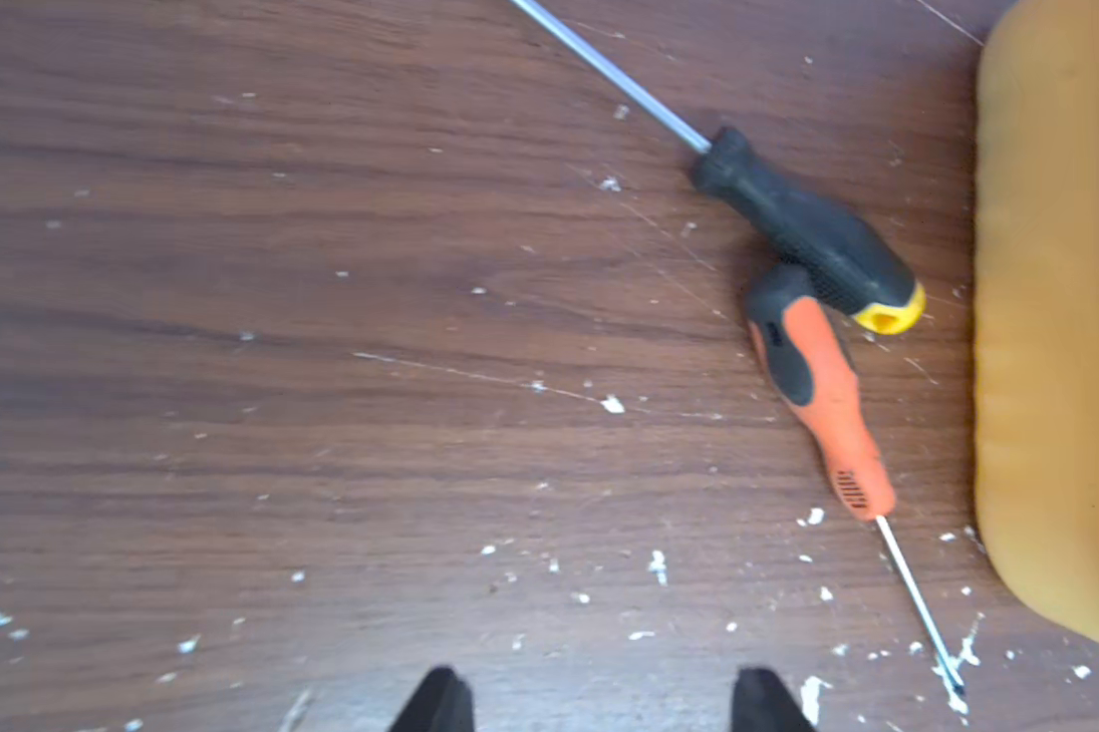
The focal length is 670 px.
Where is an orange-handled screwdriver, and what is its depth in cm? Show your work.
Position in the image: (803, 357)
Edges: (765, 276), (960, 695)
Apparent size = √((960 − 765)² + (695 − 276)²) = 462 px
True size ≈ 15.9 cm
Distance = focal length × true size ÷ apparent size = 670 × 15.9 ÷ 462 = 23.1 cm
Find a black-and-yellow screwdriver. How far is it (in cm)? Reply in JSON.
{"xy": [816, 232], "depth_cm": 21.7}
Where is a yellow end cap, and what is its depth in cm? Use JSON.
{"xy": [889, 319], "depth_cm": 22.5}
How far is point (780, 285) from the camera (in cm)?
21.2
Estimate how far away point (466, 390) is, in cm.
20.3
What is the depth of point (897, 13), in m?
0.262
